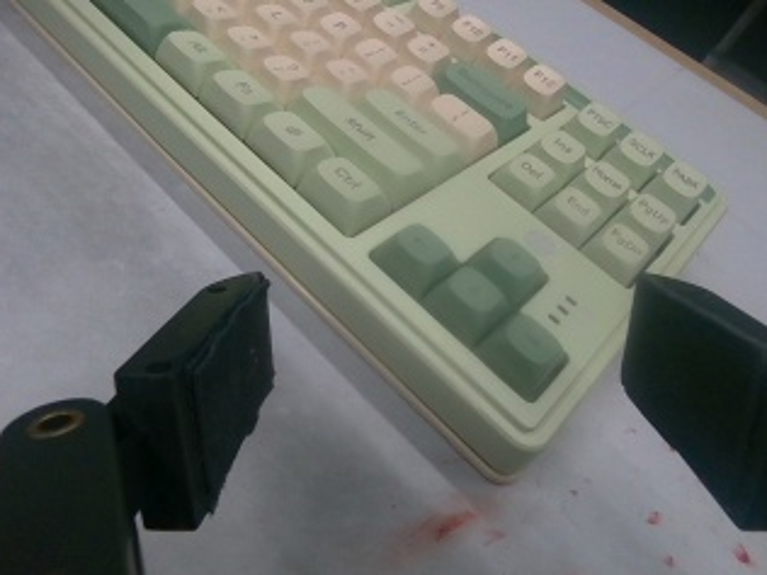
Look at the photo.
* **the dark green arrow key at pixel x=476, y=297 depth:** 13.6cm.
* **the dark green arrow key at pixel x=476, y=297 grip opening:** 1.6cm.
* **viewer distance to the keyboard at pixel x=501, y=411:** 12.8cm.
